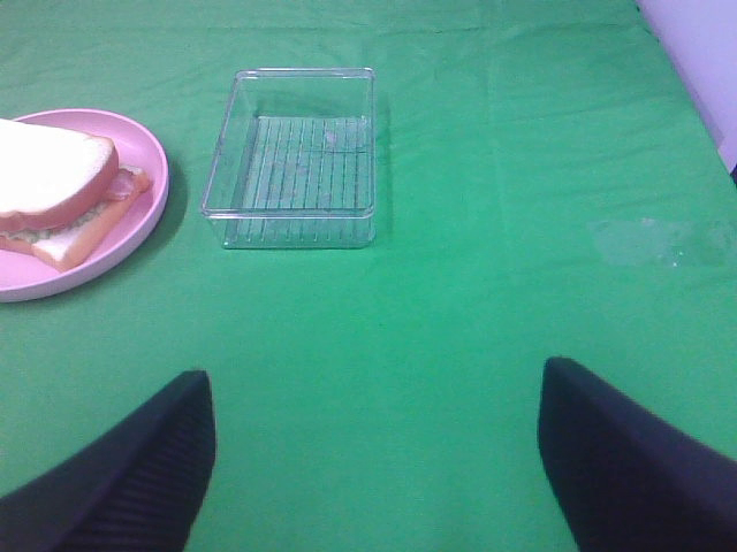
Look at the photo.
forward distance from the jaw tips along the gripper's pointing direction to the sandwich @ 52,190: 32.0 centimeters
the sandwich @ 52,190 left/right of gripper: left
